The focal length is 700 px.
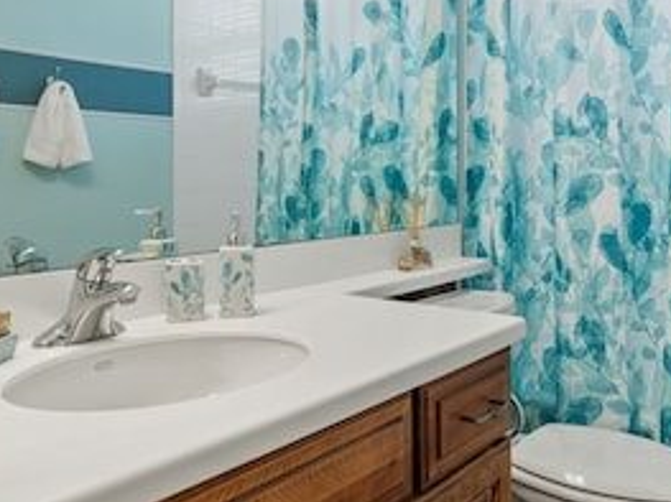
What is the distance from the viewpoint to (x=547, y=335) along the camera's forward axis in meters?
1.98

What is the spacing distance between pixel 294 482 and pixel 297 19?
114 centimetres

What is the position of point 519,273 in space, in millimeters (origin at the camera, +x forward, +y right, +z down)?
(2029, 541, 60)

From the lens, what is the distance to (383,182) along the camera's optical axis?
6.21 ft

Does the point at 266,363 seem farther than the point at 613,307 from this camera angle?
No

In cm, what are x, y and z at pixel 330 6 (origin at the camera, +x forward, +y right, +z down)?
(171, -1, -62)

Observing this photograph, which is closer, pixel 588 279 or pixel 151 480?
pixel 151 480

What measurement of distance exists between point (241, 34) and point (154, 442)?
39.7 inches

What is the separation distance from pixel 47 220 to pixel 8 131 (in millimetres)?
153

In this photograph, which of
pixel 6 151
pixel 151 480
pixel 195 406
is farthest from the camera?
pixel 6 151

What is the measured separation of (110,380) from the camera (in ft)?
3.58

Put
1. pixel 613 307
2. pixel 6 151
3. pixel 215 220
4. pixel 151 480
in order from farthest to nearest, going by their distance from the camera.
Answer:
1. pixel 613 307
2. pixel 215 220
3. pixel 6 151
4. pixel 151 480

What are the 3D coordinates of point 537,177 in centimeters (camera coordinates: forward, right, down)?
(196, 58, -22)

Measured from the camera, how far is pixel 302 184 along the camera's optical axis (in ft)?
5.45

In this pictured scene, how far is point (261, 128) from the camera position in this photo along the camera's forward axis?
1555 mm

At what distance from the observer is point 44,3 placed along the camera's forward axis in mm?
1138

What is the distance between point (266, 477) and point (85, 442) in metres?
0.19

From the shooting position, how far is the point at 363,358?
97 cm

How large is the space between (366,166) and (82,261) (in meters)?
0.88

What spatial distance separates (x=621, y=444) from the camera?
1.66 meters

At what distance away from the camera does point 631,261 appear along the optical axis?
181cm

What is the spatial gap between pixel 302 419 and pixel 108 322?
47 cm
